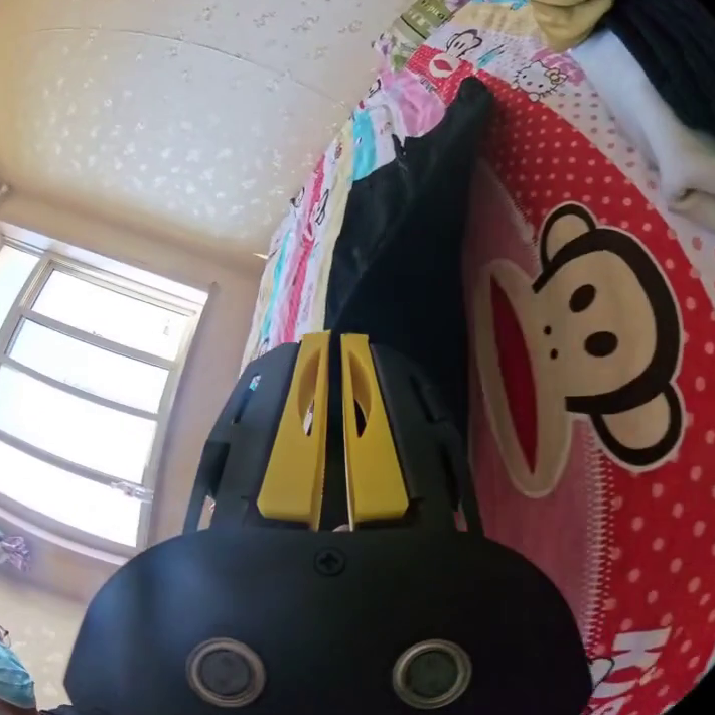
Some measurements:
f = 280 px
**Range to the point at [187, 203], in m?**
1.371 m

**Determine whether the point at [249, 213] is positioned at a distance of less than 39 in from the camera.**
No

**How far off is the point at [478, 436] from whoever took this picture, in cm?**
22.6 cm

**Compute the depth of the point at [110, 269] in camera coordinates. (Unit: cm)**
142.7 cm

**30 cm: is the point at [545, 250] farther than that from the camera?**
No

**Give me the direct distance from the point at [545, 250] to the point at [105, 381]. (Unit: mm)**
2071 mm

